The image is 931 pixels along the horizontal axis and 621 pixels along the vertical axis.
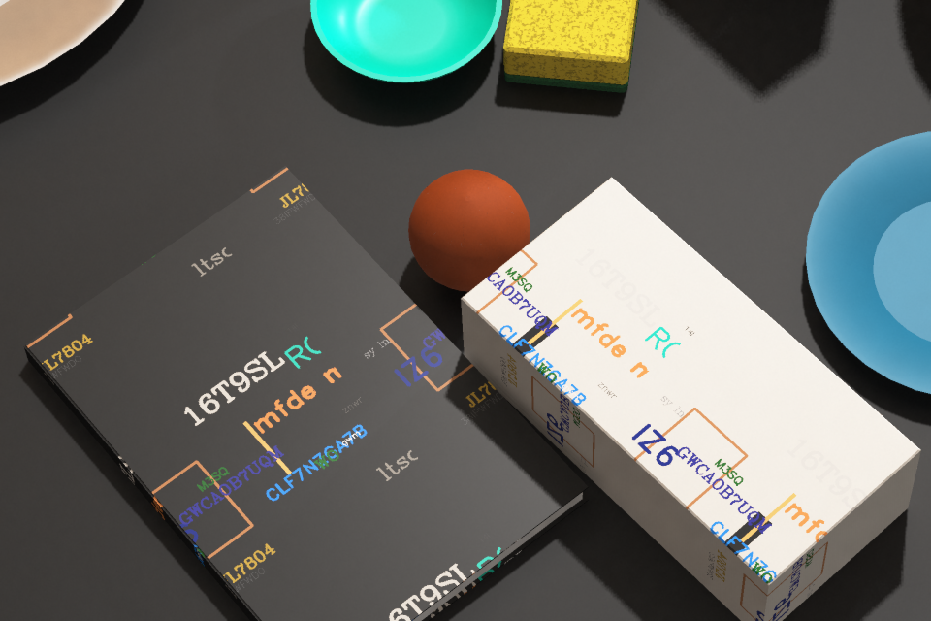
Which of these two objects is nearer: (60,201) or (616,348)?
(616,348)

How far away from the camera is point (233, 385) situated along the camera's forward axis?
1354 millimetres

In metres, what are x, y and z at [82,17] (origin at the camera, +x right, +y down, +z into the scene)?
(-0.188, -0.144, 1.455)

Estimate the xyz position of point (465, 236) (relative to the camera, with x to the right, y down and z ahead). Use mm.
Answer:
(0, -34, 1347)

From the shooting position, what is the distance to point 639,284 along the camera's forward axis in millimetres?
1323

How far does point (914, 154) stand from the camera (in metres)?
1.41

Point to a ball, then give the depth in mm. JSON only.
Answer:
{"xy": [466, 227], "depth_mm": 1346}

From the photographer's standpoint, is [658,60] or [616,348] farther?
[658,60]

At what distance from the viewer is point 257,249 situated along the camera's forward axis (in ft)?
4.56

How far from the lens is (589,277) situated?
4.349ft

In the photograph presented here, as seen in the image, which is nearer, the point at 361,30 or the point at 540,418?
the point at 540,418

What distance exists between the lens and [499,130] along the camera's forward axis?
143.6cm

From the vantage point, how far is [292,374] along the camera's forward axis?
135.6 centimetres

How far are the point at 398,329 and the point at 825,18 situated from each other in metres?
0.28

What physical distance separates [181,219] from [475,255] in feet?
0.51

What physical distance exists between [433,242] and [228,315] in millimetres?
103

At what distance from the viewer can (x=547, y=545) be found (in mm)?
1324

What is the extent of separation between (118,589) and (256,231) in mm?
187
